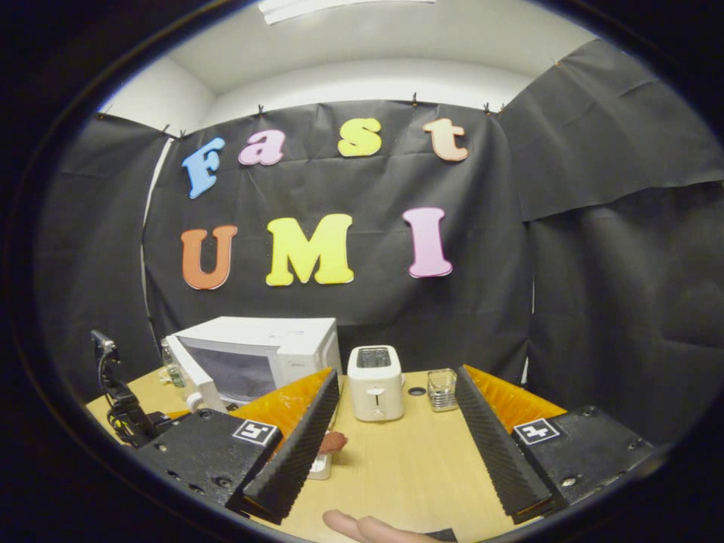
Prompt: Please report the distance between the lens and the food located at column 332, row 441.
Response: 32.8 cm.

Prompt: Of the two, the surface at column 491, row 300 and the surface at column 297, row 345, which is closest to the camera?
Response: The surface at column 297, row 345.

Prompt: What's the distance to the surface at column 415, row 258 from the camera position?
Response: 89.8 cm.

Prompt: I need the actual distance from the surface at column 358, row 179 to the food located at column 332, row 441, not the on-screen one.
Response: 98.2 cm.

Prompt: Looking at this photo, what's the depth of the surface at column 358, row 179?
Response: 93.7 cm.

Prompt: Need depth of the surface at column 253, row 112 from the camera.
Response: 93.5 cm.

